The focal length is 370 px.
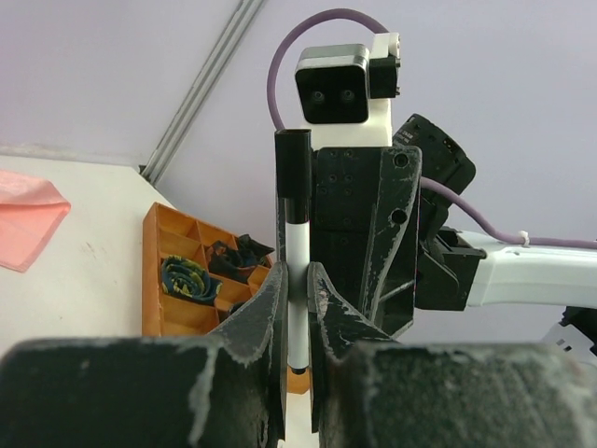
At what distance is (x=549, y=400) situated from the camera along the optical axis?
0.101 feet

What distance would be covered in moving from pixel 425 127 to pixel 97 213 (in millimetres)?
575

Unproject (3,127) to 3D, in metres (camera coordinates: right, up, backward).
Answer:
(-0.477, 0.152, -0.571)

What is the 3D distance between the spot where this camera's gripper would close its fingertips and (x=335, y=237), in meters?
0.071

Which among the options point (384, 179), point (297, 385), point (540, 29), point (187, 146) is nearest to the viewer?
point (384, 179)

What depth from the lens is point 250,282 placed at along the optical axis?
70.1 cm

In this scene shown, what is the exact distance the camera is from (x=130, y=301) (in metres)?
0.508

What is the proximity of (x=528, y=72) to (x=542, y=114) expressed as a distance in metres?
0.078

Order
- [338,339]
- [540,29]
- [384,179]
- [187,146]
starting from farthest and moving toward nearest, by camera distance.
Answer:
[187,146] > [540,29] > [384,179] > [338,339]

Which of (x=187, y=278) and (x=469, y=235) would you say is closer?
(x=469, y=235)

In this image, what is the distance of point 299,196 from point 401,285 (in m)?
0.106

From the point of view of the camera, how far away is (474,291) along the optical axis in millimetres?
310

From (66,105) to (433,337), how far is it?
81.5 centimetres

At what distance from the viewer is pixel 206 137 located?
0.864m

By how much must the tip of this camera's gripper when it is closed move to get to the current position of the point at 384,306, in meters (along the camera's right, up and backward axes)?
(0.047, -0.027, -0.052)

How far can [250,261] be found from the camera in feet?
2.211

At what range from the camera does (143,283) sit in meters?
0.550

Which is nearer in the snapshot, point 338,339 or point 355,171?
point 338,339

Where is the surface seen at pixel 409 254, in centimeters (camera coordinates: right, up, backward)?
(5.9, -1.7, -20.4)

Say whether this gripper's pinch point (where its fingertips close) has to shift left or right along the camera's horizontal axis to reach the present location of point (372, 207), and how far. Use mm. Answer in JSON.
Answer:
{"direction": "right", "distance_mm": 41}

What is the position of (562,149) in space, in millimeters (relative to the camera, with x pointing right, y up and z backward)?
(447, 127, -623)

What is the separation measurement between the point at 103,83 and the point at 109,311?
0.429m

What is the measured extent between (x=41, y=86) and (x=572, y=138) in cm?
88.3

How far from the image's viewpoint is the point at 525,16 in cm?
62.4

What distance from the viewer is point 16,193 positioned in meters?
0.496

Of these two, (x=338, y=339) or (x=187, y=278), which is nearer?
(x=338, y=339)

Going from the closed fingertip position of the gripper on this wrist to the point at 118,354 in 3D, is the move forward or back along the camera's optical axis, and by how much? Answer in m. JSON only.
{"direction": "back", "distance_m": 0.116}
